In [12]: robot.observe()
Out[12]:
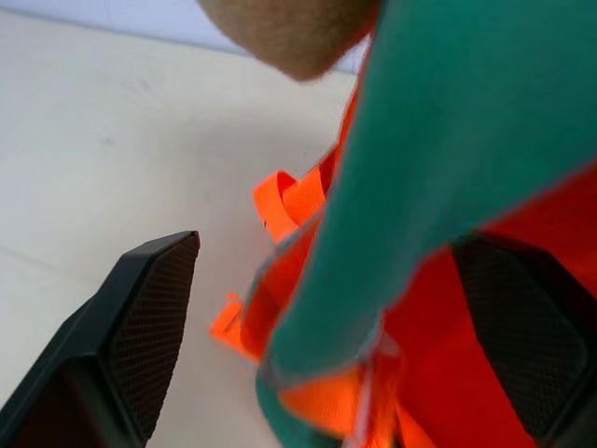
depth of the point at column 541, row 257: 75 mm
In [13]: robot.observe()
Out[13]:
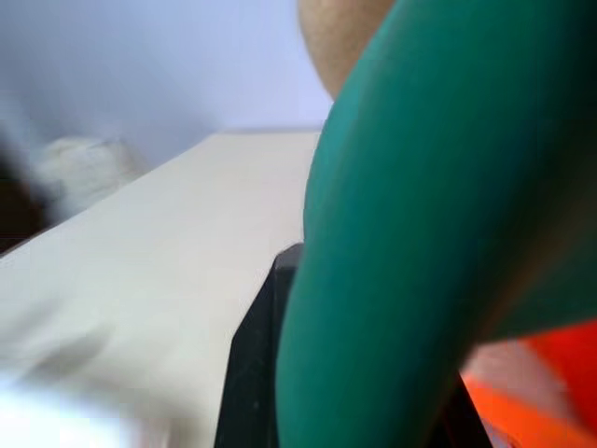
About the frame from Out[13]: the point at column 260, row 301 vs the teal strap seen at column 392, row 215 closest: the teal strap seen at column 392, row 215
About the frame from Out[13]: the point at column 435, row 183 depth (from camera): 43 mm
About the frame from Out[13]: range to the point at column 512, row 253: 49 mm
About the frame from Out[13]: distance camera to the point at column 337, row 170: 53 mm
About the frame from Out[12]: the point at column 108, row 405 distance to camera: 61 mm
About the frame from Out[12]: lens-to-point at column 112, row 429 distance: 62 mm
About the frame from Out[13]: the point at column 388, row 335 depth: 53 mm
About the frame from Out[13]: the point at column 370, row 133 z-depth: 47 mm
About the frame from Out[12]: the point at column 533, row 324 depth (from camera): 69 mm
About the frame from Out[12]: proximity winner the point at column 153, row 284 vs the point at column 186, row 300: the point at column 153, row 284
